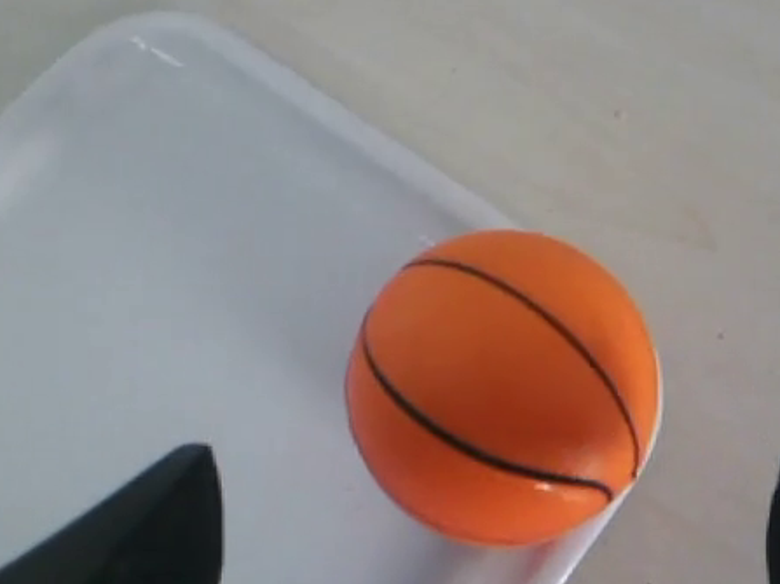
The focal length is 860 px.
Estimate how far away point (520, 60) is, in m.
0.247
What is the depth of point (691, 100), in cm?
23.5
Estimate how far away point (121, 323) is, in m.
0.221
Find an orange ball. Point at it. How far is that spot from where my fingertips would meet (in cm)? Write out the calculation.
Where the fingertips would meet: at (499, 504), depth ~ 12.0 cm
Orange ball: at (503, 387), depth ~ 14.3 cm
Ahead = object depth - fingertip depth = 14.3 - 12.0 = 2.3 cm
Right of the fingertips ~ 0.1 cm
Down from the fingertips ~ -1.3 cm
Straight-line distance = sqrt(ahead**2 + right**2 + down**2) = sqrt(2.3**2 + 0.1**2 + (-1.3)**2) = 2.6 cm
